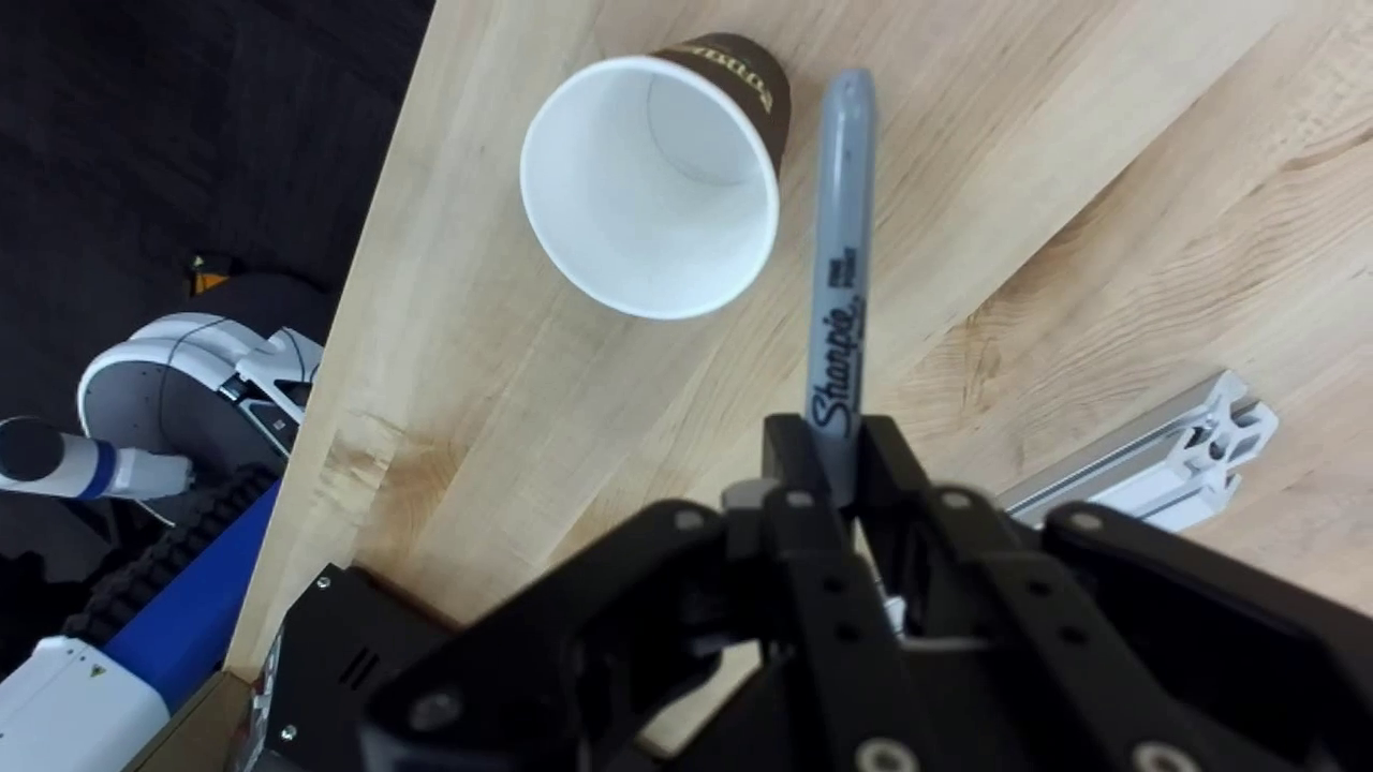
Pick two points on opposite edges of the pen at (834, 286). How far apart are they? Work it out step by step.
Physical span ≈ 1.1 cm
Edge pixels: (814, 285), (867, 288)
Span in pixels = √((867 - 814)² + (288 - 285)²) = 53 px
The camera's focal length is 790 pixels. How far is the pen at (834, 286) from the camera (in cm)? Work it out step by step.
Distance from the camera = focal length · physical span / span in pixels = 790 · 1.1 / 53 = 16.4 cm
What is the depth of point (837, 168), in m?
0.16
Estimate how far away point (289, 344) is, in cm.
159.1
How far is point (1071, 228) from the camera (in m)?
0.33
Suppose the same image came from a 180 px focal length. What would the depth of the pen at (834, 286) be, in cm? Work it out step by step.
Distance from the camera = focal length · physical span / span in pixels = 180 · 1.1 / 53 = 3.7 cm
